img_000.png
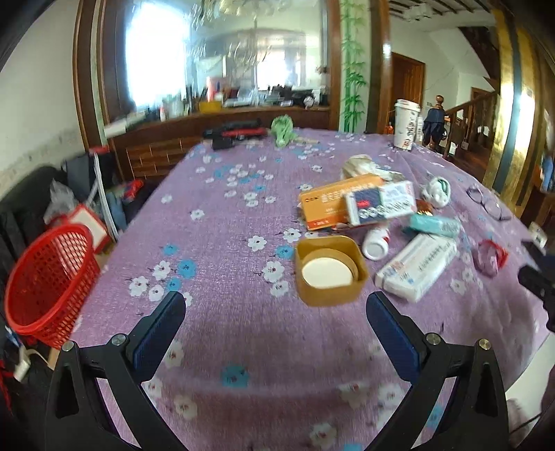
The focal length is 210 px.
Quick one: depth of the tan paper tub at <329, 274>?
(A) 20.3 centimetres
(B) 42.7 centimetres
A
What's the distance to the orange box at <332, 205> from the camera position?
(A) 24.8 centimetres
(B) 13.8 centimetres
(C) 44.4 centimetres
A
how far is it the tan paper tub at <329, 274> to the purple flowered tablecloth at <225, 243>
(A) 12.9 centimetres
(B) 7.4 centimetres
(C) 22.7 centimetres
A
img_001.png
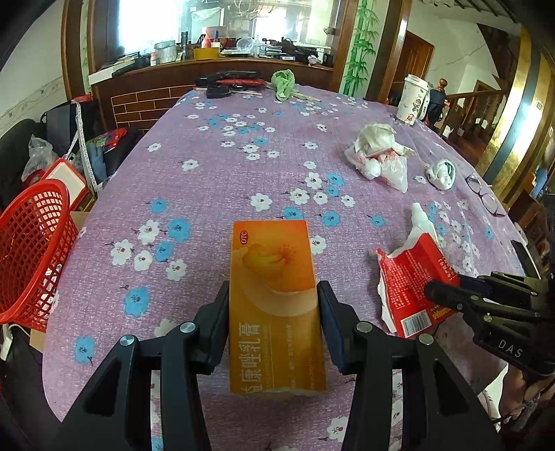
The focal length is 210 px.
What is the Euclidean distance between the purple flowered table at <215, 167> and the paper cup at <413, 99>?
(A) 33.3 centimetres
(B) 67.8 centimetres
B
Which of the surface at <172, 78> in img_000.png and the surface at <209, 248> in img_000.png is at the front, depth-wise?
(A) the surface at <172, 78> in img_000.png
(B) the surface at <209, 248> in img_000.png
B
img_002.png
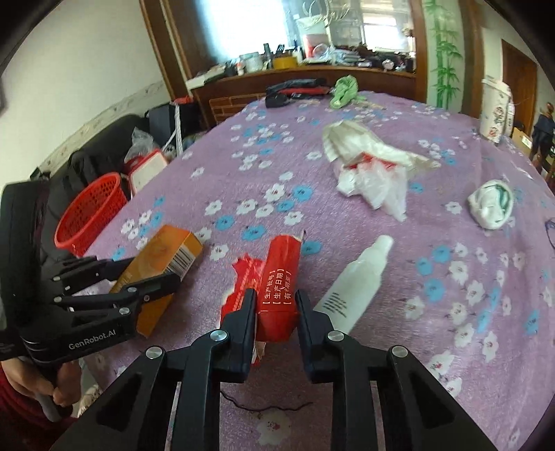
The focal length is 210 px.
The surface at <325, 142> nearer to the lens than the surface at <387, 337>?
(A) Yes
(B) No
B
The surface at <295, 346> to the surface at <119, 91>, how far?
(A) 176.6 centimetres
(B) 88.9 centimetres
A
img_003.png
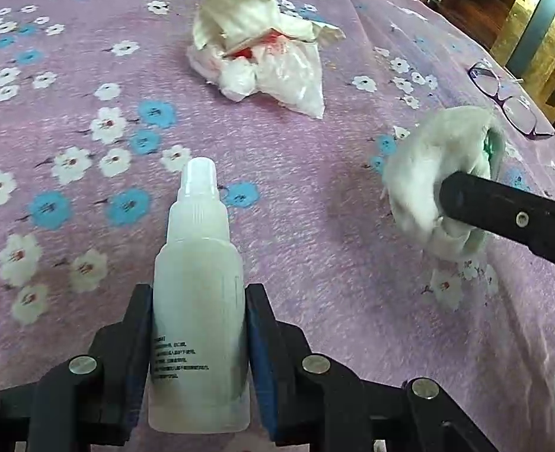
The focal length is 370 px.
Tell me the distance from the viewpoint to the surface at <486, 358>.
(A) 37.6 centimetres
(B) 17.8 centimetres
B
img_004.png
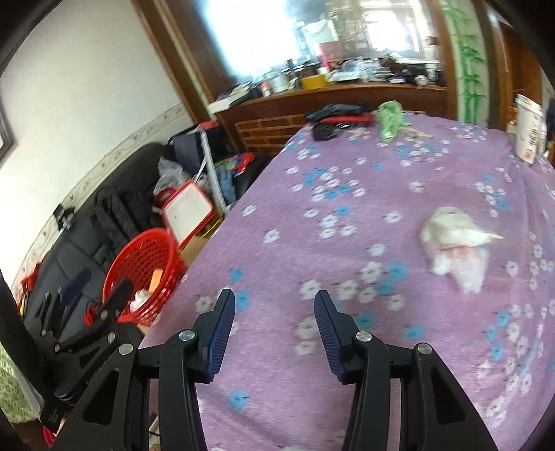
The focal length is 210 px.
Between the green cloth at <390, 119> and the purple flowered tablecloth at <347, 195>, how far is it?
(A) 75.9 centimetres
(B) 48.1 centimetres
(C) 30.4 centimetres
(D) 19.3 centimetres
C
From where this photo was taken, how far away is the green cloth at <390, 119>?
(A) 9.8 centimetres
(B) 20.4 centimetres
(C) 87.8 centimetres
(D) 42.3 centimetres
D
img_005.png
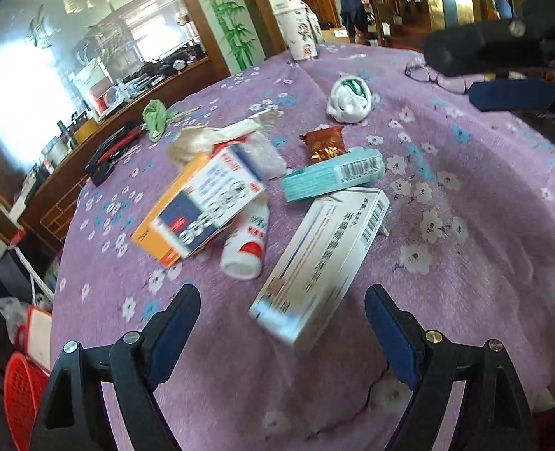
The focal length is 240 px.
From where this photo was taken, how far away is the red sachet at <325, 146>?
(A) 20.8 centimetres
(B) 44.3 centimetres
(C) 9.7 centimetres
A
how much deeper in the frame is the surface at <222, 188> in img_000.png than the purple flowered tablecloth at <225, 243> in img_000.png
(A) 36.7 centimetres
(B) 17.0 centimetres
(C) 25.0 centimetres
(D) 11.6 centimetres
D
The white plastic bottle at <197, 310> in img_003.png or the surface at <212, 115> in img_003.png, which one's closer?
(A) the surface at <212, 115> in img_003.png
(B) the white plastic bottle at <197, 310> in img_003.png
B
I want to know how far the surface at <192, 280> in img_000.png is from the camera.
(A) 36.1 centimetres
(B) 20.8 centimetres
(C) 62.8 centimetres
B
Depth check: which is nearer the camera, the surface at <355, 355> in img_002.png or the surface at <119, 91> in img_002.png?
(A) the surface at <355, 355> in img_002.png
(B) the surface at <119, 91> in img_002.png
A
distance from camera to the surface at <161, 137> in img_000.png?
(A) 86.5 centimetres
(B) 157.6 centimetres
A
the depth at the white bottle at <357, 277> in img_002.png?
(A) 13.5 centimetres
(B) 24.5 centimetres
A
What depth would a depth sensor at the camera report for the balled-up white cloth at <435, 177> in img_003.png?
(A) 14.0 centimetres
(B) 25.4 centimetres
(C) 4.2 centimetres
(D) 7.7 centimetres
A
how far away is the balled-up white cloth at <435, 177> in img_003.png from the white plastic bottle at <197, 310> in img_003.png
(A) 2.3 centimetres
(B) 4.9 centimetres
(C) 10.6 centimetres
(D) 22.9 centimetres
C
